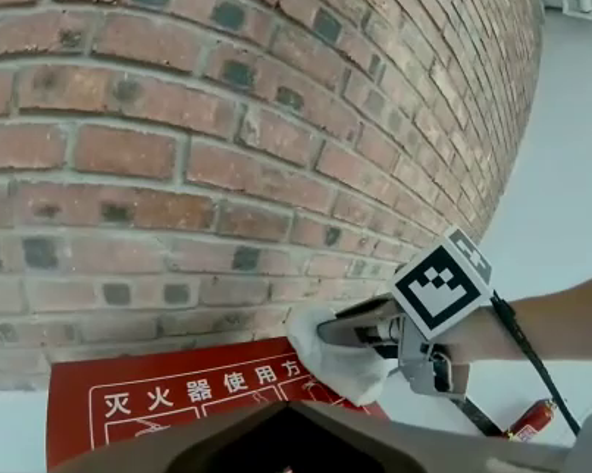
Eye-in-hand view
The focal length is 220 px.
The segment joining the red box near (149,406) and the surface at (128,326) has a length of 6.9 in.
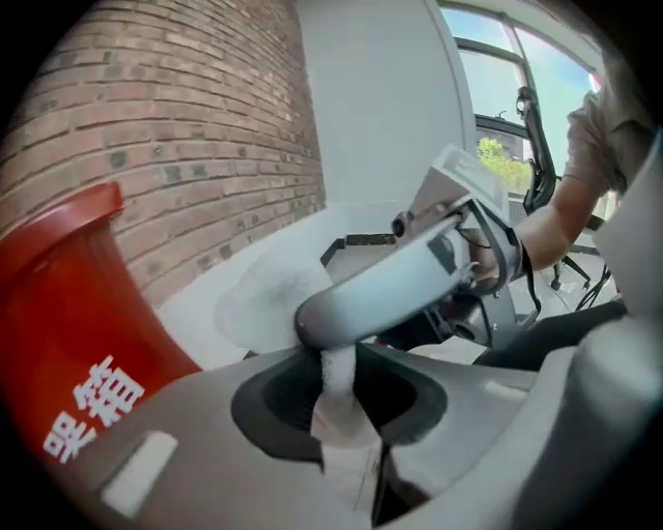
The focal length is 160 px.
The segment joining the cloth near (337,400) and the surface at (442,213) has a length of 5.9 in.
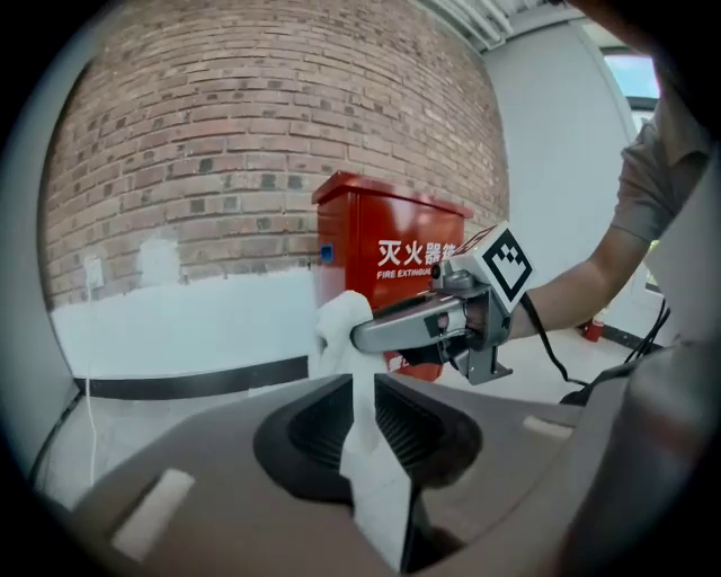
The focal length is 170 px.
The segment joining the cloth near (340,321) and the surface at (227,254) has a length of 17.8 in.
